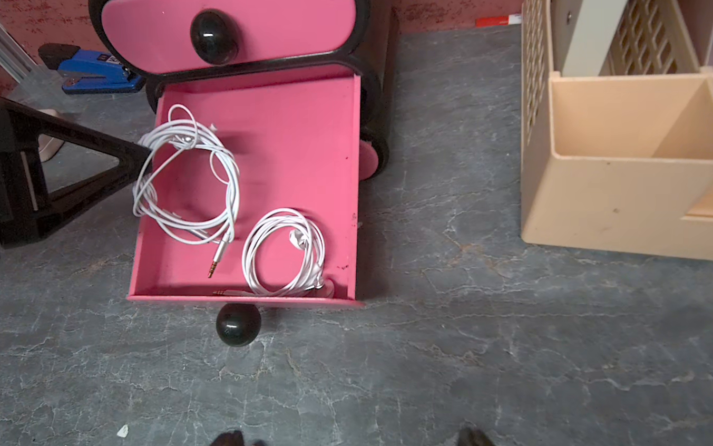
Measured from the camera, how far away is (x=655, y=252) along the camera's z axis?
0.837 ft

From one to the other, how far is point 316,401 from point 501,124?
0.952 ft

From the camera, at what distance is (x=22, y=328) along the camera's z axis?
1.064 feet

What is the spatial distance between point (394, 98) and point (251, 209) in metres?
0.214

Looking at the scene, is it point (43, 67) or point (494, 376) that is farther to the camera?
point (43, 67)

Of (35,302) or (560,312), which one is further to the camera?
(35,302)

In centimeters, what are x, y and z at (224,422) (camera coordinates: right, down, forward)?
(-9.7, 13.6, 24.7)

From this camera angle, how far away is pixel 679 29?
0.251m

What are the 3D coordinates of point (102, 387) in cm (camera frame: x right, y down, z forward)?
(-21.0, 12.7, 27.8)

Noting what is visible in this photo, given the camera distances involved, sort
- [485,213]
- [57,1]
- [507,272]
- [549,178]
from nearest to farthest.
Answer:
1. [549,178]
2. [507,272]
3. [485,213]
4. [57,1]

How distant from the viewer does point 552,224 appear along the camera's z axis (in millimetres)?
257

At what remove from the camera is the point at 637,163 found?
199 millimetres

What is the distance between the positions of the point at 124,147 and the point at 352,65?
0.517 feet

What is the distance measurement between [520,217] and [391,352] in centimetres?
14.9

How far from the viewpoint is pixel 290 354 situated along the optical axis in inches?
10.53

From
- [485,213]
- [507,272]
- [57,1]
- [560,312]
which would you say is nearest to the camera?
[560,312]

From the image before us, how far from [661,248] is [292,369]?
272mm

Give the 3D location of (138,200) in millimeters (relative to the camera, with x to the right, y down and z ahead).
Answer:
(-160, -14, 255)

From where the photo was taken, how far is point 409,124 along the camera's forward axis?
0.383 metres

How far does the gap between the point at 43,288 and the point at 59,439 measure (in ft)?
0.519

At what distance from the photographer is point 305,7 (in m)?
0.227

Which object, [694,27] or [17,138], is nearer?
[17,138]

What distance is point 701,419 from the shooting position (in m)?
0.206
